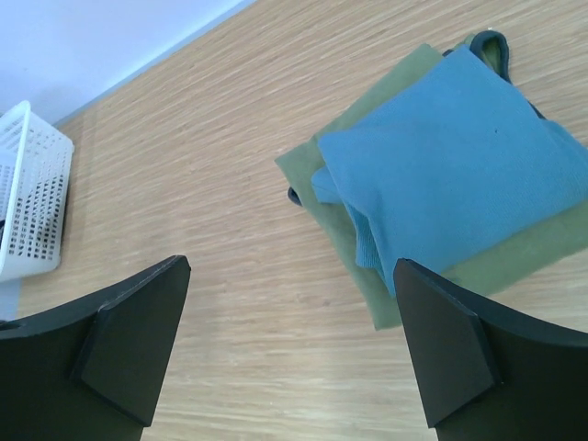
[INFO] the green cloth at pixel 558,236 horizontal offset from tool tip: Right 18.9 cm.
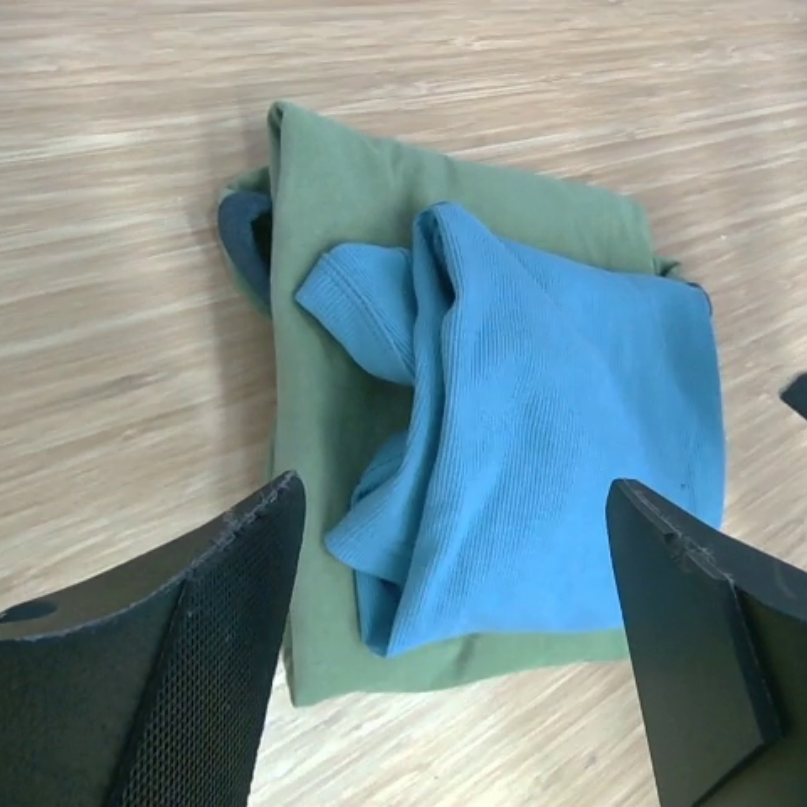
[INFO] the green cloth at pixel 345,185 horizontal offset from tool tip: Left 4.4 cm.
